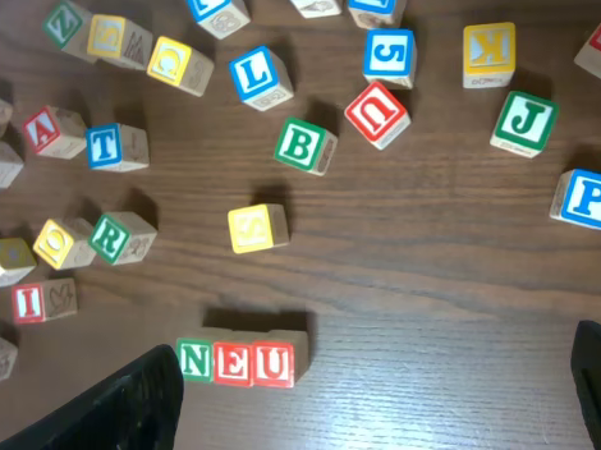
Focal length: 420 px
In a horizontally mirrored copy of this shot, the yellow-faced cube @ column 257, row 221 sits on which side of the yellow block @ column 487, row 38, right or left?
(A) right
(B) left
A

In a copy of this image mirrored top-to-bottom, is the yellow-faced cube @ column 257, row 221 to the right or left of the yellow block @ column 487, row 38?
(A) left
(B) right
A

